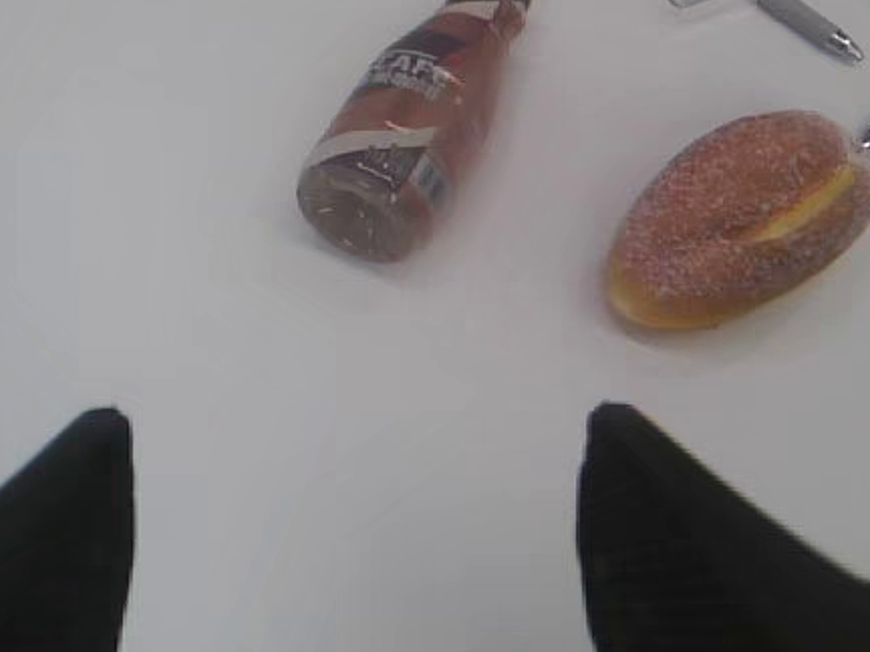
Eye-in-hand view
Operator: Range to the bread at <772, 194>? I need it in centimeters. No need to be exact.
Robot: 35cm
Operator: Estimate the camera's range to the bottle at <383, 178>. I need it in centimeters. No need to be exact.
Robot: 37cm
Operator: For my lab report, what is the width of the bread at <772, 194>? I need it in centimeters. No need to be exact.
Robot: 6cm
